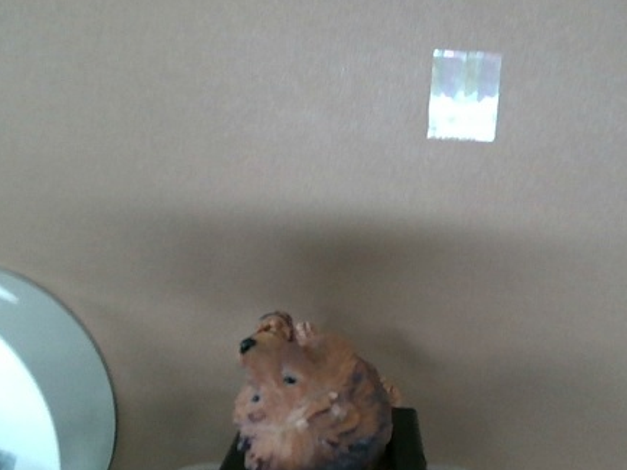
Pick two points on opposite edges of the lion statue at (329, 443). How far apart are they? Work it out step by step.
Actual size ≈ 3.1 cm
Edge pixels: (238, 438), (385, 447)
Size in the image = √((385 - 238)² + (447 - 438)²) = 147 px
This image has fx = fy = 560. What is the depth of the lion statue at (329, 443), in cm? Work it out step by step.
Distance from the camera = focal length · actual size / size in the image = 560 · 3.1 / 147 = 11.8 cm
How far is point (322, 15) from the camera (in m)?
0.192
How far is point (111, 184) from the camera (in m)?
0.200
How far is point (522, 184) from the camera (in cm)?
19.6
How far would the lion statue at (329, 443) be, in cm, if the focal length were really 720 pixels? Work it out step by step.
Distance from the camera = focal length · actual size / size in the image = 720 · 3.1 / 147 = 15.2 cm
